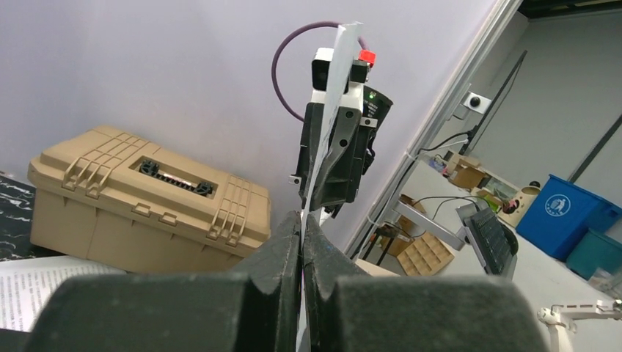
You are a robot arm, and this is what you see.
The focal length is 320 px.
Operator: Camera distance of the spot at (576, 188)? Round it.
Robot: Around 220 centimeters.
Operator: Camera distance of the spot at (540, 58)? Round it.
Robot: Around 335 centimeters.
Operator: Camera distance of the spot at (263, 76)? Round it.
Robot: Around 74 centimeters.
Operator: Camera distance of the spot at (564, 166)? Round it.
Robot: Around 273 centimeters.
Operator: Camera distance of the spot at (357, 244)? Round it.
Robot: Around 92 centimeters.
